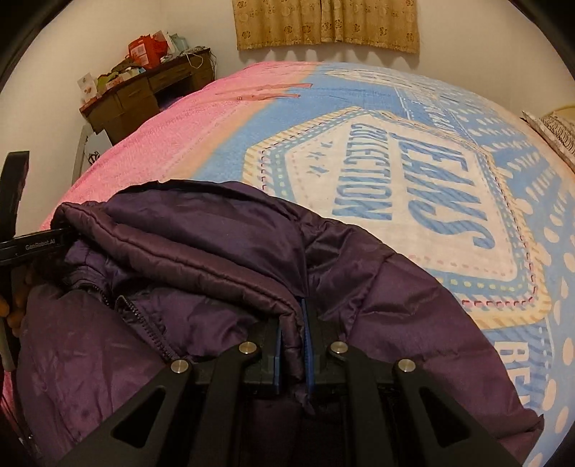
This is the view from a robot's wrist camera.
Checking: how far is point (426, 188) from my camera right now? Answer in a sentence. That's 18.0 cm.
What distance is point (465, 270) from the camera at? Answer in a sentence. Point (465, 270) sits about 12.7 cm away.
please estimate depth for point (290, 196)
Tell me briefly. Roughly 19.2 cm.
